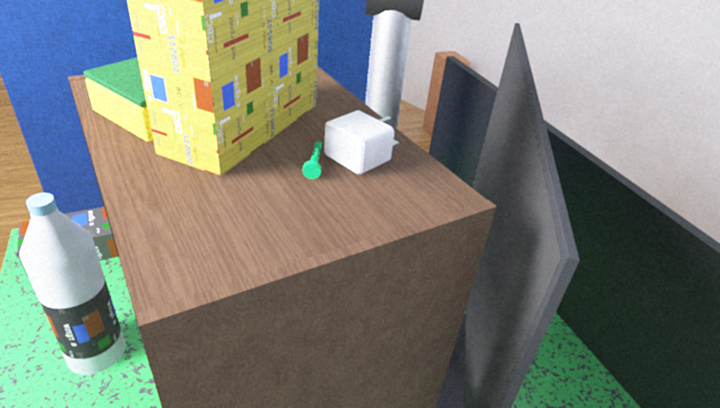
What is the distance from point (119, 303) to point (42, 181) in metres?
0.67

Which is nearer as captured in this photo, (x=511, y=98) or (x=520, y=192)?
(x=520, y=192)

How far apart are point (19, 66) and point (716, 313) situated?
4.821 feet

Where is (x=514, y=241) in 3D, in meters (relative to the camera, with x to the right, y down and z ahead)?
(0.158, 0.039, 0.505)

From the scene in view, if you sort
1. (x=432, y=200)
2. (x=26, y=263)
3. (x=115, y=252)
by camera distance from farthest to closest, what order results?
(x=115, y=252)
(x=26, y=263)
(x=432, y=200)

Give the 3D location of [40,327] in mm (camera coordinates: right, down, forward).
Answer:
(-550, 212, 845)

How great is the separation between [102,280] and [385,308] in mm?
529

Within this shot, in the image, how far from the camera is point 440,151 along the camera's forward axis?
1294 mm

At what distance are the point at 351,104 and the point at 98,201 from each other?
120.3cm

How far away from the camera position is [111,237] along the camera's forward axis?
965 mm

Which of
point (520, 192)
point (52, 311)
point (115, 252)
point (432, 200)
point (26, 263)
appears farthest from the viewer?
point (115, 252)

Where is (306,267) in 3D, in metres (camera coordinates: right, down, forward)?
(-0.034, 0.040, 0.311)

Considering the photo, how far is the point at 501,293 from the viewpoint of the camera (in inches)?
20.54

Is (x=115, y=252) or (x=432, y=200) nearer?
(x=432, y=200)

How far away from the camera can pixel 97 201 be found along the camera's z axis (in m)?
1.44

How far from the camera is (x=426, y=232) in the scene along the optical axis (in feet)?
1.16

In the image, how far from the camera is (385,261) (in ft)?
1.14

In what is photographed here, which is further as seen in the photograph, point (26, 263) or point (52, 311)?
point (52, 311)

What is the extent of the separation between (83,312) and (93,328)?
0.04m

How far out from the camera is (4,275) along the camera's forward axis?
933 mm

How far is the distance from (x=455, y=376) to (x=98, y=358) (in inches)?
22.57

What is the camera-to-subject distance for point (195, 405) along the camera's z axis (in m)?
0.33

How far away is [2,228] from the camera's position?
7.895 ft
